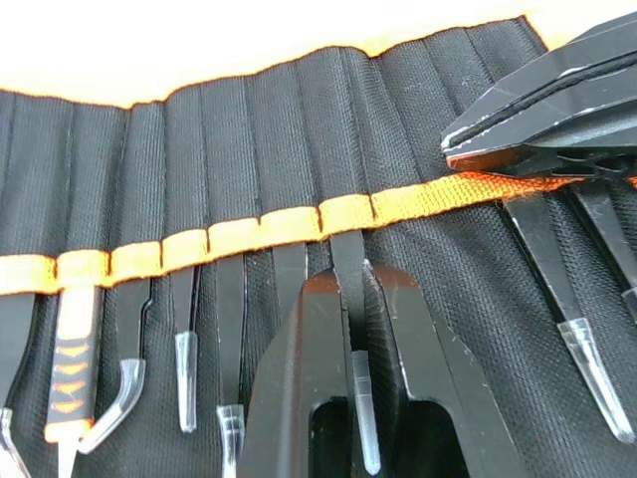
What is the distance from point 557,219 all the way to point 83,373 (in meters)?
0.13

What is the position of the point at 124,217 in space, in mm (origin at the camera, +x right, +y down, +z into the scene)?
(-58, -6, 116)

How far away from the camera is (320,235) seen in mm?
105

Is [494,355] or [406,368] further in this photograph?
[494,355]

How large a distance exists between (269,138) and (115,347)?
73 mm

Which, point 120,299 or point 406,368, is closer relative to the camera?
point 406,368

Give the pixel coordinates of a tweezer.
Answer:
(355, 338)

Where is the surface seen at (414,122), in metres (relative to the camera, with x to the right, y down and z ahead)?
(0.029, -0.035, 0.119)

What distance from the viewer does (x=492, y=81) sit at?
12.1cm

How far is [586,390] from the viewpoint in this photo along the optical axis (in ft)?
0.28

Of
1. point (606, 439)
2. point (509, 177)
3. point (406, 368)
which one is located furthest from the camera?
point (509, 177)

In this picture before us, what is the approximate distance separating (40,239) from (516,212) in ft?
0.43

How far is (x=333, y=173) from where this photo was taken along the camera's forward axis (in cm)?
11.2

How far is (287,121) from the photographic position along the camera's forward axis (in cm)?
12.4

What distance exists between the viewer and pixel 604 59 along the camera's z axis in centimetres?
8.7

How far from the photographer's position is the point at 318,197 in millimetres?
110

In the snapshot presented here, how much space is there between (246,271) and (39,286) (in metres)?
0.06

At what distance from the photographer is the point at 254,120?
12.7 cm
